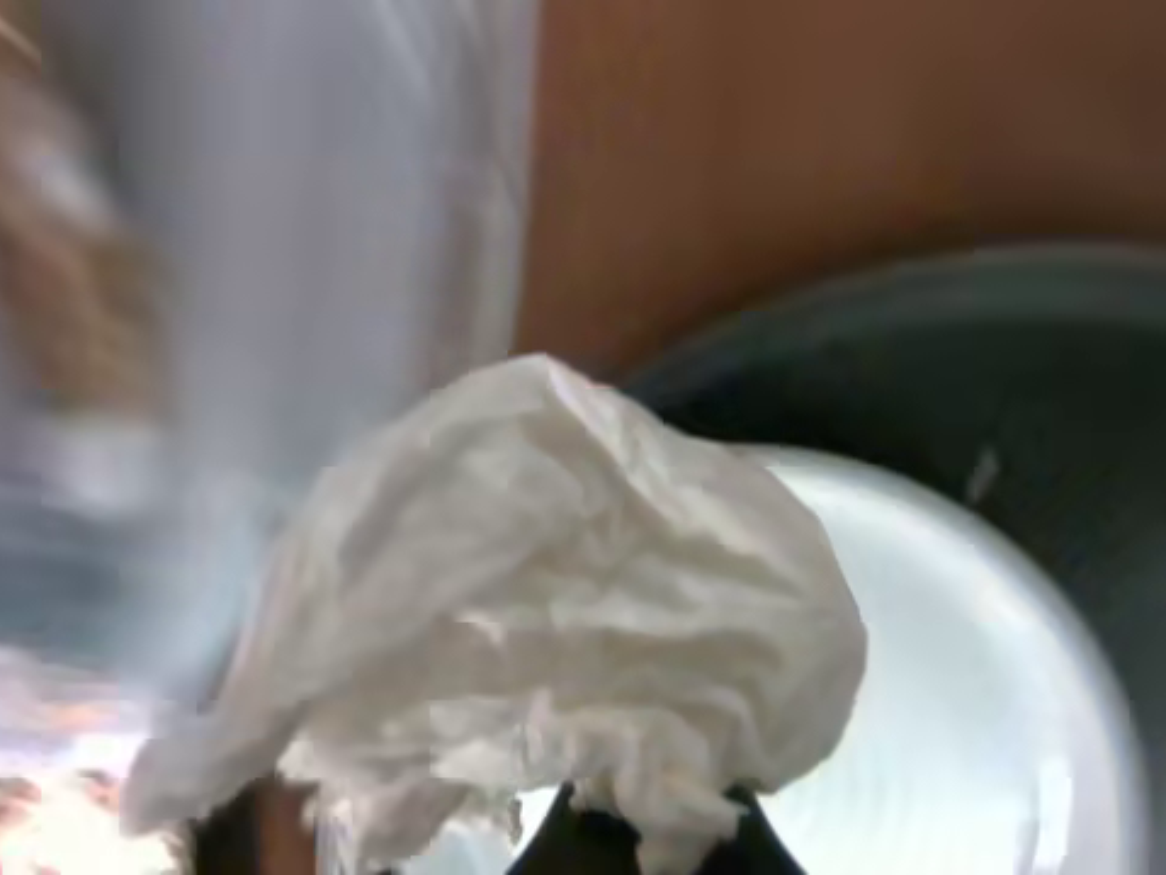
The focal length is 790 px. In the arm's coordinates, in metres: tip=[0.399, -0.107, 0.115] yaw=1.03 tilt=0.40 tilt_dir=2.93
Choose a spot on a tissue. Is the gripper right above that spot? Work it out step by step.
Tissue: pixel (542, 606)
Where the gripper would land: (719, 530)
Error right in the image ≈ -0.016 m
Error up in the image ≈ 0.011 m (measured in the arm's xy plane; from this camera angle, the point appears below the landing spot)
Image right, in the arm's axes = (cos(yaw), sin(yaw)) = (cos(1.03), sin(1.03)) = (0.515, 0.857)
Image up, in the arm's axes = (-sin(yaw), cos(yaw)) = (-0.857, 0.515)
Move = error right × image right + error up × image up = -0.016 × (0.515, 0.857) + 0.011 × (-0.857, 0.515) = (-0.018, -0.008) m
Goal = tip + move = (0.399, -0.107) + (-0.018, -0.008) = (0.381, -0.115) m
Distance to move = √((-0.018)² + (-0.008)²) = 0.01970 m
Lined up (within 0.02 m)? 0.01970 < 0.02, so yes
